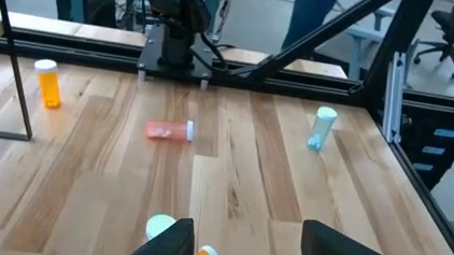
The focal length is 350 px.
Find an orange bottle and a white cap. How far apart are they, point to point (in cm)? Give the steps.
Orange bottle: pixel (175, 130), depth ≈ 47.5 cm
White cap: pixel (44, 66), depth ≈ 45.9 cm
Offset in the image plane ≈ 19.2 cm
Depth offset = 47.5 − 45.9 = 1.6 cm
Total distance = √(offset in the image plane² + depth offset²) = √(19.2² + 1.6²) = 19.3 cm
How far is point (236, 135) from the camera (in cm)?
52.1
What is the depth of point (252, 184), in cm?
44.6
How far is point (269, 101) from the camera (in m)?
0.62
